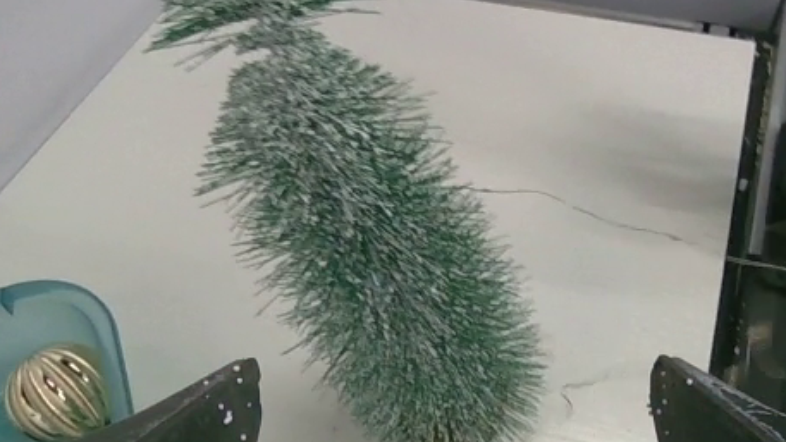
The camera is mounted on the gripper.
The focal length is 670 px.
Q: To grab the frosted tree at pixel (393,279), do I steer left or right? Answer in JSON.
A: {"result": "left"}
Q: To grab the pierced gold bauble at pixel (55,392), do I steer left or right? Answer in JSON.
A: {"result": "left"}
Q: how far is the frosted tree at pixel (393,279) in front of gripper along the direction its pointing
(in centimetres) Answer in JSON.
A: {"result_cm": 12.0}
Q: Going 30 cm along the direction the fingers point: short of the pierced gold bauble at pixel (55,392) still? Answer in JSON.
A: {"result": false}
